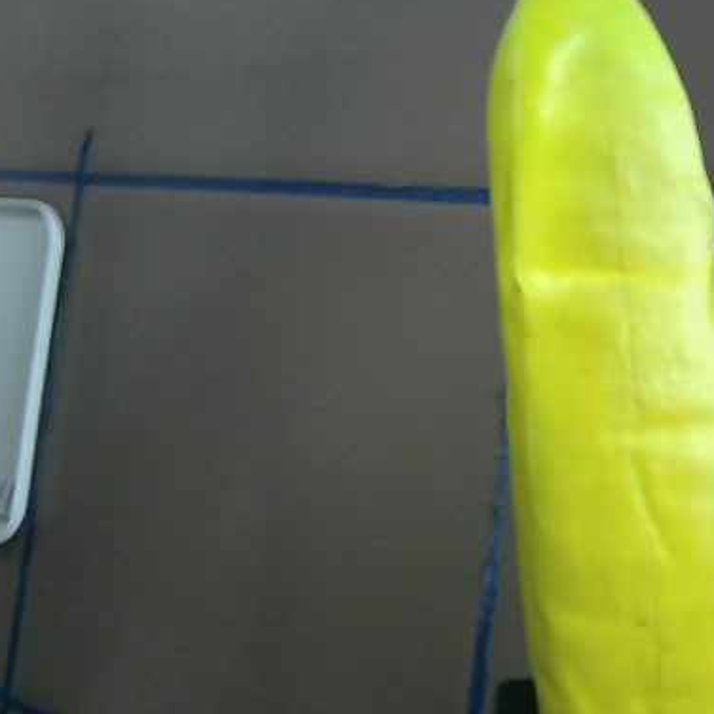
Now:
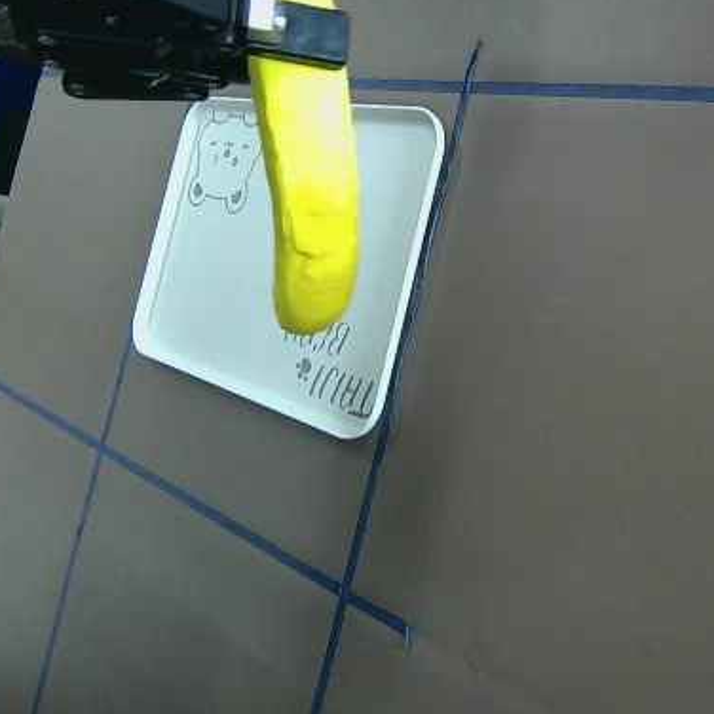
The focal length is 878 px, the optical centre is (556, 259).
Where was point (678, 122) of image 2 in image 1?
[263, 214]
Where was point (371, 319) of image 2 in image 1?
[8, 421]
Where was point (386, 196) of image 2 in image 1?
[14, 293]
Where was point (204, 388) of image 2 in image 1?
out of view
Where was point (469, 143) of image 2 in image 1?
[86, 237]
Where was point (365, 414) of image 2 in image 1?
[8, 518]
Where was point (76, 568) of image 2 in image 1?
out of view
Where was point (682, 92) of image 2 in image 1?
[264, 185]
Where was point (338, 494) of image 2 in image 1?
out of view
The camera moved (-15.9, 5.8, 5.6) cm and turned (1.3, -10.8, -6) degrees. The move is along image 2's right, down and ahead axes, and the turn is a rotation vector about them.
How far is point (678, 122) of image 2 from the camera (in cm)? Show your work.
Same point in image 1: (263, 214)
Lens distortion: small
Without the rotation = (263, 214) rotated by (-1.3, 10.8, 6) degrees = (443, 215)
Parallax in x = 443 - 678 = -235 px
Pixels from centre = 443 - 556 = -113 px
Depth = (focal length * move right - pixels from centre * move ahead) / parallax = (878 * (-15.9) - (-113) * 5.6) / (-235) = (-13960.2 - (-632.8)) / (-235) = -13327.4 / (-235) = 56.7 cm
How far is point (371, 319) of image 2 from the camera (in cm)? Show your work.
Same point in image 1: (8, 421)
Lens distortion: small
Without the rotation = (8, 421) rotated by (-1.3, 10.8, 6) degrees = (201, 381)
Parallax in x = 201 - 371 = -170 px
Pixels from centre = 201 - 556 = -355 px
Depth = (focal length * move right - pixels from centre * move ahead) / parallax = (878 * (-15.9) - (-355) * 5.6) / (-170) = (-13960.2 - (-1988)) / (-170) = -11972.2 / (-170) = 70.4 cm
